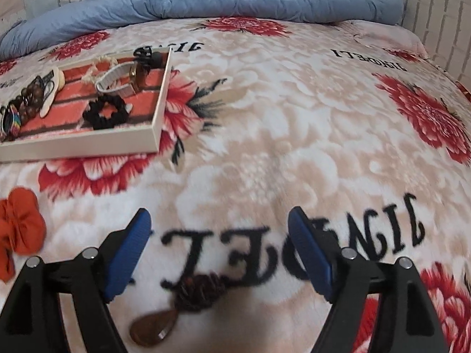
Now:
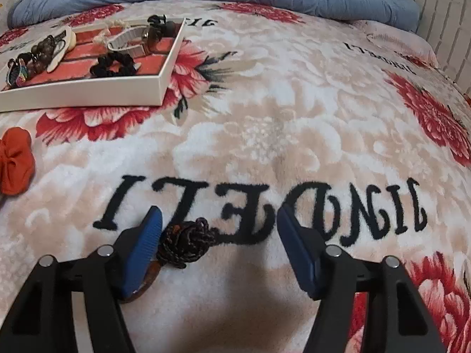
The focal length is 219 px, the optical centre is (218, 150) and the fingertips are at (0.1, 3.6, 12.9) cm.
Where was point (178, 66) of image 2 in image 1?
[169, 102]
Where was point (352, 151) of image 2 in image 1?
[349, 177]
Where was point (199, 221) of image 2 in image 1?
[209, 270]
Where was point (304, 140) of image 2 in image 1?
[300, 174]
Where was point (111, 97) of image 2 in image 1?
[107, 148]
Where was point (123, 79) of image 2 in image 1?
[118, 132]
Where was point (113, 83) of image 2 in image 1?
[109, 136]
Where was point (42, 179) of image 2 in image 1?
[55, 237]
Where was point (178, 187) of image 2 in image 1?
[185, 239]
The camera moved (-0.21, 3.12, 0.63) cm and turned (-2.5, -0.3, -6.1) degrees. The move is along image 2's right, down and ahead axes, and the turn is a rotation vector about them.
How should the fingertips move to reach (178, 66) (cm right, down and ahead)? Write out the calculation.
In image 1: (169, 102)
Lens distortion: too large to triangulate
Depth: about 27.8 cm
Right of the camera: about -5.5 cm
Down from the camera: about -11.4 cm
From the fingertips = (right, down, depth) - fingertips = (-5.5, -11.4, 27.8) - (0.1, 3.6, 12.9) = (-5.6, -15.0, 14.9) cm
Would closing now pinch that exact spot? no
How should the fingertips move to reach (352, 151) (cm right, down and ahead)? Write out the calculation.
In image 1: (349, 177)
Lens distortion: too large to triangulate
Depth: about 18.1 cm
Right of the camera: about 12.8 cm
Down from the camera: about 0.1 cm
From the fingertips = (right, down, depth) - fingertips = (12.8, 0.1, 18.1) - (0.1, 3.6, 12.9) = (12.7, -3.5, 5.2) cm
Would closing now pinch that exact spot? no
